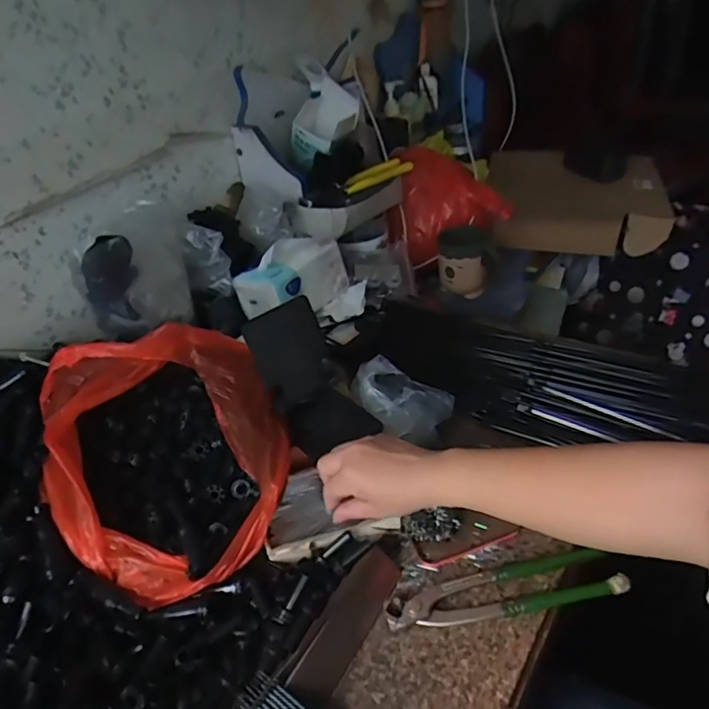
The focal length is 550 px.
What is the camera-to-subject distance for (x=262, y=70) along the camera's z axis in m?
0.899

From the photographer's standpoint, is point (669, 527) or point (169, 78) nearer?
point (669, 527)

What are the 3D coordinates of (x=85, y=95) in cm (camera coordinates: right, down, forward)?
(-33.4, -32.2, 68.2)

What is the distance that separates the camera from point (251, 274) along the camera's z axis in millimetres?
752

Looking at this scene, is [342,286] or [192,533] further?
[342,286]

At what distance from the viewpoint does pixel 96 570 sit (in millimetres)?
457

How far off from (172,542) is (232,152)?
649mm

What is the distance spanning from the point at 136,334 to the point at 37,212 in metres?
0.188

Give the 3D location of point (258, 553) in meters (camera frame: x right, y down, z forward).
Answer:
(-0.084, 0.174, 0.481)

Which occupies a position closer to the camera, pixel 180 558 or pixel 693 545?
pixel 693 545

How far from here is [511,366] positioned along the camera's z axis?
0.645 meters

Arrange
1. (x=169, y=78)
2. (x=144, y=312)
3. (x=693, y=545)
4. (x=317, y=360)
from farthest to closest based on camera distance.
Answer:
(x=169, y=78), (x=144, y=312), (x=317, y=360), (x=693, y=545)

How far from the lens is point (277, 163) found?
2.834 feet

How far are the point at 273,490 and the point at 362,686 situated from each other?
16.7cm

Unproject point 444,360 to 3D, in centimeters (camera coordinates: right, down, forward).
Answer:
(10.8, 0.7, 65.9)

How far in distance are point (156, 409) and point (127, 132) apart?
0.406 meters

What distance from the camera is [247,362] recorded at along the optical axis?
575 mm

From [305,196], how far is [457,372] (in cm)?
41.0

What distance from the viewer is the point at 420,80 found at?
119.7 cm

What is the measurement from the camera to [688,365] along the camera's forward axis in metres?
1.288

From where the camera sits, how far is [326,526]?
0.511 meters

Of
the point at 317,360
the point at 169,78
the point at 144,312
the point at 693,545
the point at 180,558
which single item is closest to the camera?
the point at 693,545

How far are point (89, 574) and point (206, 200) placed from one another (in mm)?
603
